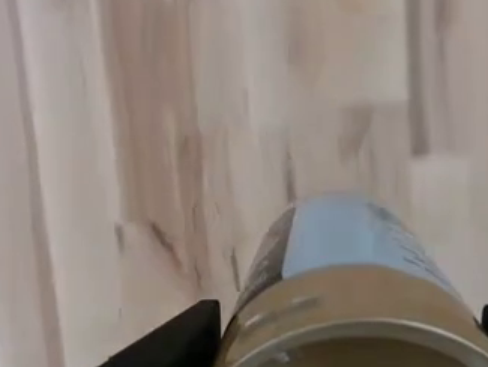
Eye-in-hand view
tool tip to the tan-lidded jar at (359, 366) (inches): 1.4
